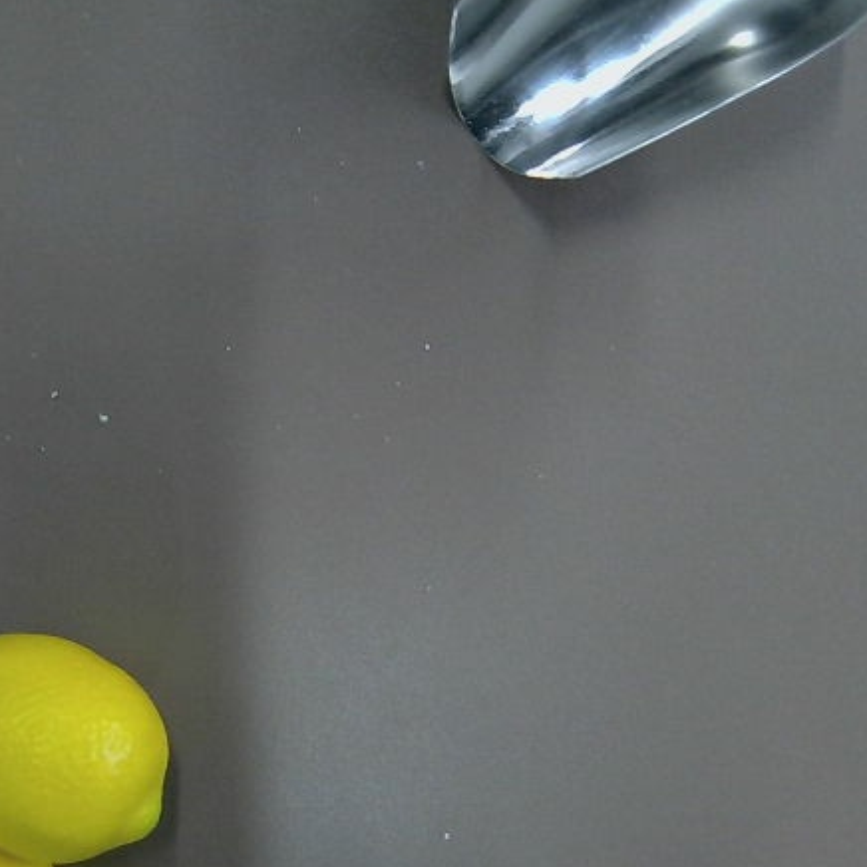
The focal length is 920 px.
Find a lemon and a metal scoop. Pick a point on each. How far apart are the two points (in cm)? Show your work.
Lemon: at (40, 740), depth ≈ 28.4 cm
Metal scoop: at (569, 74), depth ≈ 29.8 cm
Offset across the image ≈ 27.0 cm
Depth offset = 29.8 - 28.4 = 1.4 cm
Straight-line distance = √(offset across the image² + depth offset²) = √(27.0² + 1.4²) = 27.0 cm
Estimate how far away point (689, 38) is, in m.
0.291
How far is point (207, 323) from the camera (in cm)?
32.9
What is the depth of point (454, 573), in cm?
33.6
